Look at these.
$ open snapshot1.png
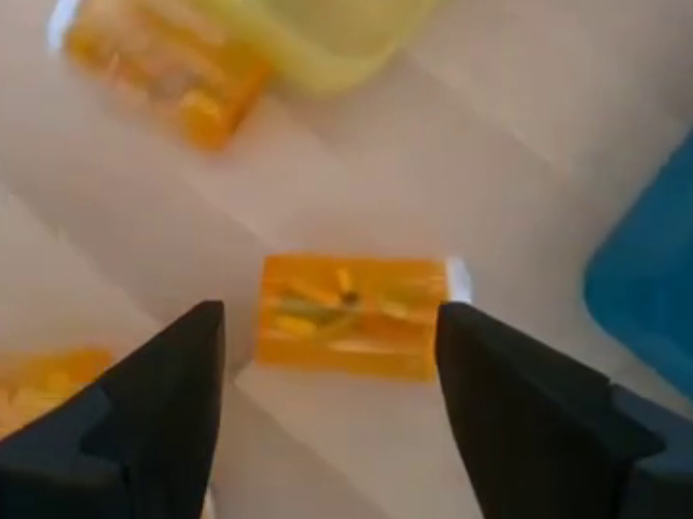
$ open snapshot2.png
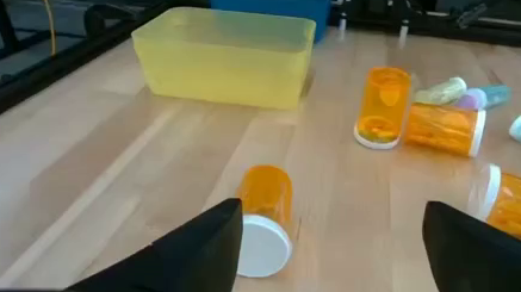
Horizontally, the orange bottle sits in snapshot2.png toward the right.
